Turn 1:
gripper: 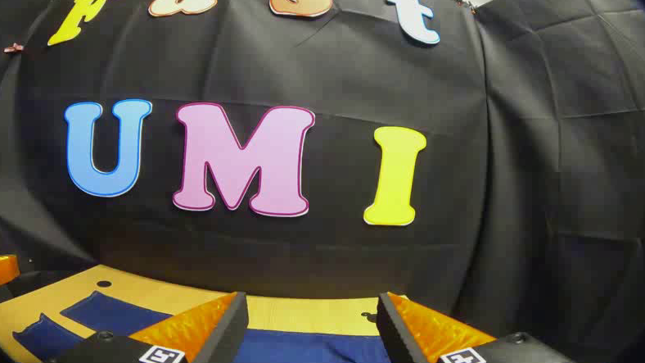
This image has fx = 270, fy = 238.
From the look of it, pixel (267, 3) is 62.9 cm from the camera.
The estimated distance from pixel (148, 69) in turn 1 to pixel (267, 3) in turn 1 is 43.5 cm.
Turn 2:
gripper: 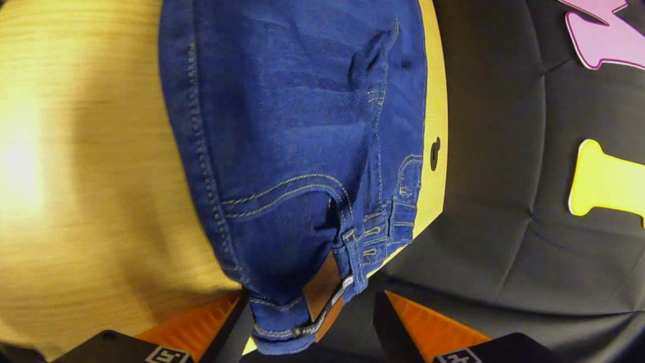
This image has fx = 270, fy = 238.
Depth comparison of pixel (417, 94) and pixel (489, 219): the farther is pixel (489, 219).
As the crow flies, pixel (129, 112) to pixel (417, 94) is 32.5 cm.
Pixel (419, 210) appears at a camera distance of 41.8 cm.
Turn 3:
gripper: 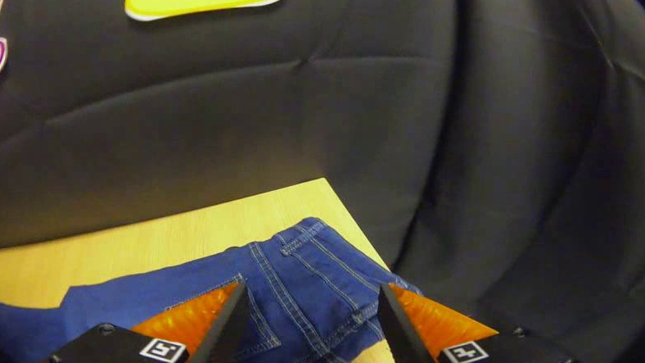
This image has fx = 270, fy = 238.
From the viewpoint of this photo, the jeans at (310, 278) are 21.6 cm away.
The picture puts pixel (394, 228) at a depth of 56.2 cm.
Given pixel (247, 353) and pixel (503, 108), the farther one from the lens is pixel (503, 108).
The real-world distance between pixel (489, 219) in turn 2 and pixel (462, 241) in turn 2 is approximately 9.2 cm.
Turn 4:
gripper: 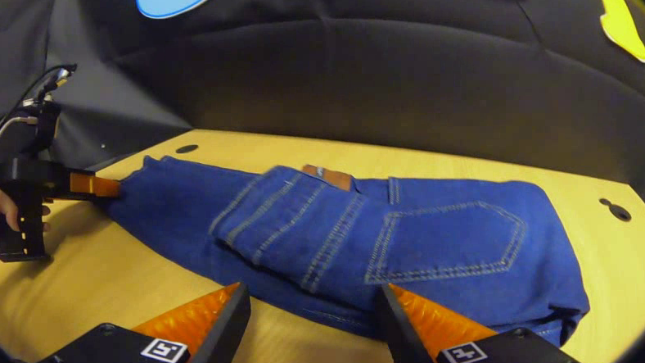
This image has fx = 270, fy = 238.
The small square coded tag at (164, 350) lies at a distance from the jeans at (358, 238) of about 16.8 cm.
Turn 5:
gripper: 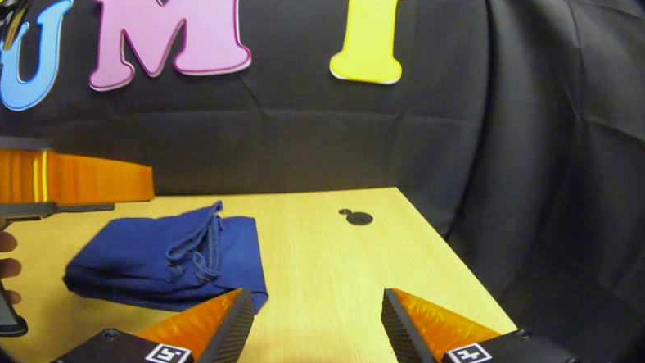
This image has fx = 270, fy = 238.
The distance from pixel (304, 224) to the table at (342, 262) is 13.2 cm.
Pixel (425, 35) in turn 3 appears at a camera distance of 29.0 cm.
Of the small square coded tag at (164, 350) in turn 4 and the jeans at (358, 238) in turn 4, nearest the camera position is the small square coded tag.
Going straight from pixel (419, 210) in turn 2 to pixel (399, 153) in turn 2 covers 18.3 cm.
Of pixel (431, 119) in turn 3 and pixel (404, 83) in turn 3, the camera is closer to pixel (404, 83) in turn 3.
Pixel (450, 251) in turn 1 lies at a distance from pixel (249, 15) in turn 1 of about 105.5 cm.
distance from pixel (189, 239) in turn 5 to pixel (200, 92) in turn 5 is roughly 30.9 cm
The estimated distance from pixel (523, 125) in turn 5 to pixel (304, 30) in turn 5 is 54.5 cm.
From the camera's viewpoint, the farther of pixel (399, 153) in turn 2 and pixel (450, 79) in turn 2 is pixel (450, 79) in turn 2.
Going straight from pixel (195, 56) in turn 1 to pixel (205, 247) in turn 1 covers 62.2 cm.
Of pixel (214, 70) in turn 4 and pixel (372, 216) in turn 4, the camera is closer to pixel (372, 216) in turn 4.
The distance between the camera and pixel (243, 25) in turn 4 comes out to 37.3 cm.
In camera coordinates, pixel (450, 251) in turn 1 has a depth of 76.2 cm.
